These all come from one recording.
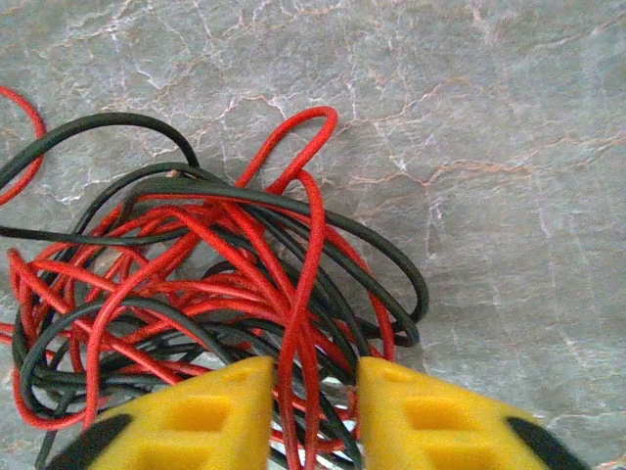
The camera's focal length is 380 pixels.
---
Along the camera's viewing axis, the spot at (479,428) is 61 mm out.
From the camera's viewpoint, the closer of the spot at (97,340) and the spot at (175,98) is the spot at (97,340).
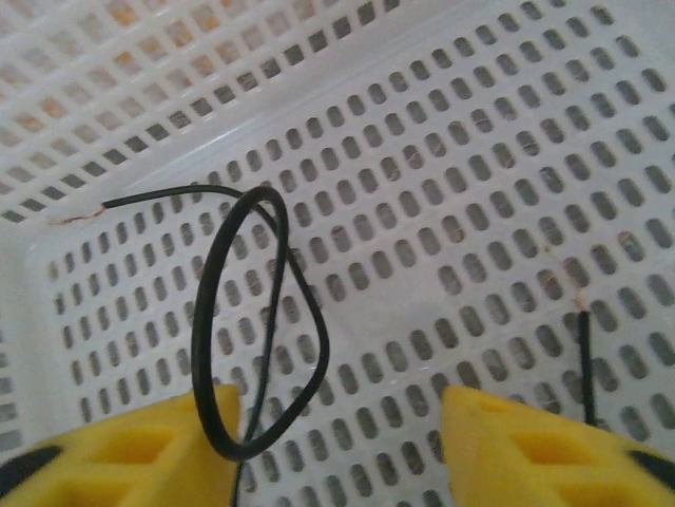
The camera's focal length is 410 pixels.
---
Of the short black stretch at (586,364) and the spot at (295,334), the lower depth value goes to the short black stretch at (586,364).
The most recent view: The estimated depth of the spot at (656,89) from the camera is 141 mm.
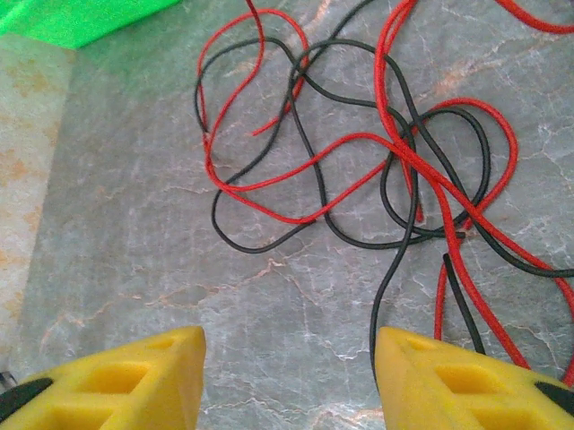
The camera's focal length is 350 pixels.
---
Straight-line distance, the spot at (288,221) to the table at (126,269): 209 mm.
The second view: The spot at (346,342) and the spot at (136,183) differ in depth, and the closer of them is the spot at (346,342).
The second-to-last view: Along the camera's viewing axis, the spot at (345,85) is 165 mm out.
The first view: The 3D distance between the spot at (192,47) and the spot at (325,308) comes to 105 mm.
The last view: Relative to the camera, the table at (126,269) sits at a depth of 346 mm.
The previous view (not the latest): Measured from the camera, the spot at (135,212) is 177 mm away.
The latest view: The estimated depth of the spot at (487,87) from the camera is 173 mm.
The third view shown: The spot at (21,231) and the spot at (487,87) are 658 mm apart.
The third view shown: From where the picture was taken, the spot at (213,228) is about 278 mm away.
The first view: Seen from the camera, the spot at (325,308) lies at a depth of 109 mm.
